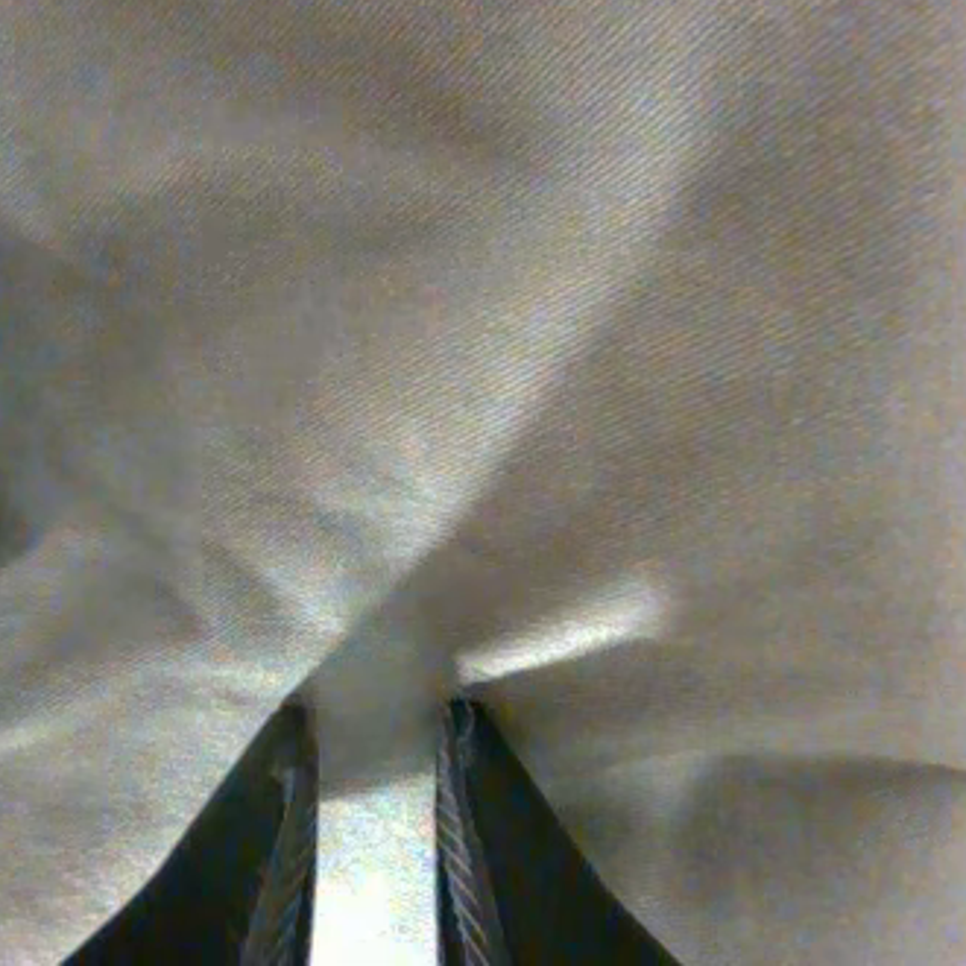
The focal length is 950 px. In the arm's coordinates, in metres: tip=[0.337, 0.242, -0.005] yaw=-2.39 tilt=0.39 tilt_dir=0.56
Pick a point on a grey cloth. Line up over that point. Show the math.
Grey cloth: pixel (425, 247)
Spot straight below the gripper: (400, 747)
Error right in the picture ≈ 0.002 m
Error up in the picture ≈ 0.053 m
Picture right, in the arm's axes = (cos(yaw), sin(yaw)) = (cos(-2.39), sin(-2.39)) = (-0.731, -0.683)
Picture up, in the arm's axes = (-sin(yaw), cos(yaw)) = (0.683, -0.731)
Move = error right · picture right + error up · picture up = 0.002 · (-0.731, -0.683) + 0.053 · (0.683, -0.731) = (0.035, -0.040) m
New position = tip + move = (0.337, 0.242) + (0.035, -0.040) = (0.372, 0.202) m
Distance to move = √(0.035² + (-0.040)²) = 0.053 m
Already lined up (within 0.02 m)? 0.053 ≥ 0.02, so no
